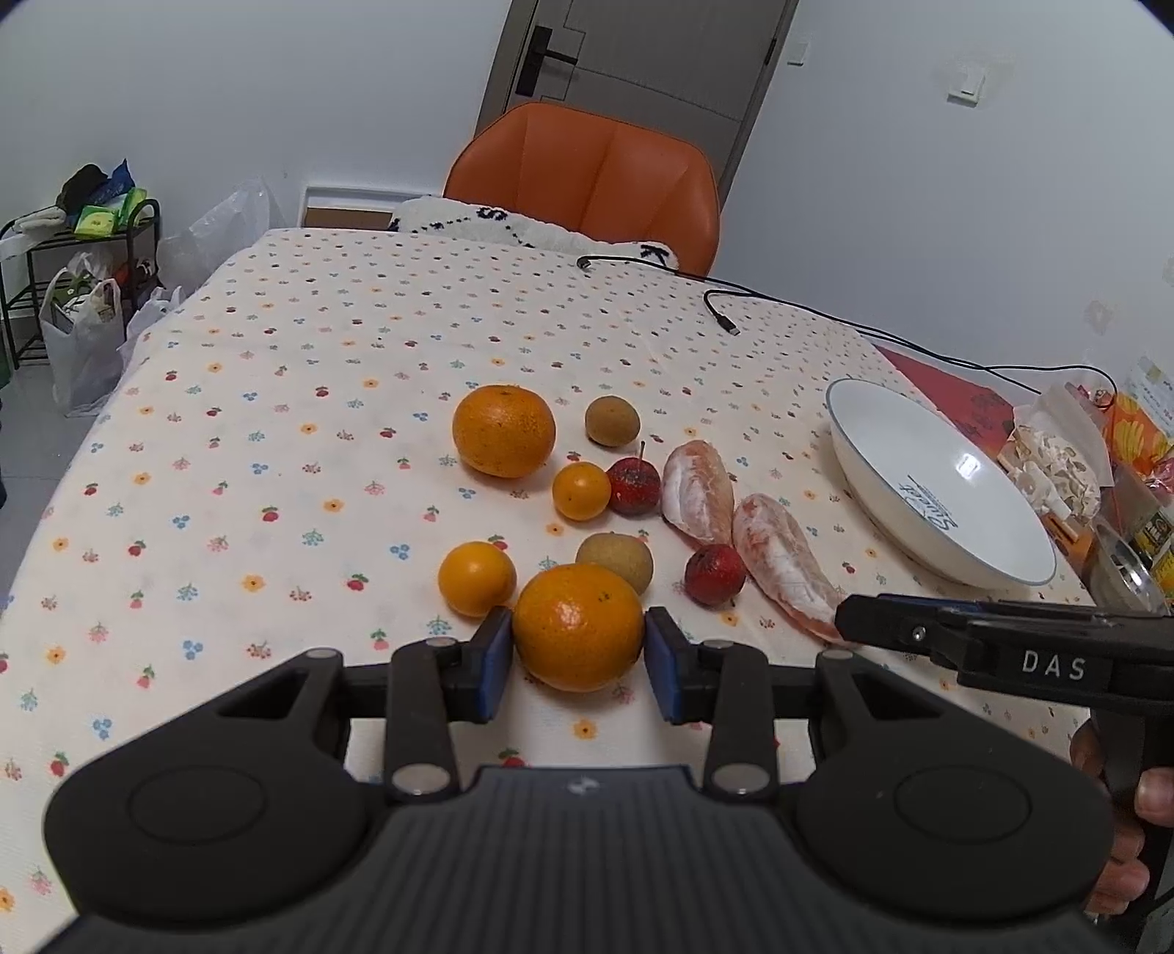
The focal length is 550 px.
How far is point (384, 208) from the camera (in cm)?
139.5
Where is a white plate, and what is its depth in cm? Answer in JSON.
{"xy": [923, 481], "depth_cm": 35.5}
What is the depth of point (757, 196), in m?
1.530
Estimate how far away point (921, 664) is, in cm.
21.5
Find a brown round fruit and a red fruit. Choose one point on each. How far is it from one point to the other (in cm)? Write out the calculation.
Brown round fruit: at (613, 422), depth ≈ 26.7 cm
Red fruit: at (715, 571), depth ≈ 20.1 cm
Offset in the image plane ≈ 7.3 cm
Depth offset = 26.7 − 20.1 = 6.6 cm
Distance = √(offset in the image plane² + depth offset²) = √(7.3² + 6.6²) = 9.8 cm
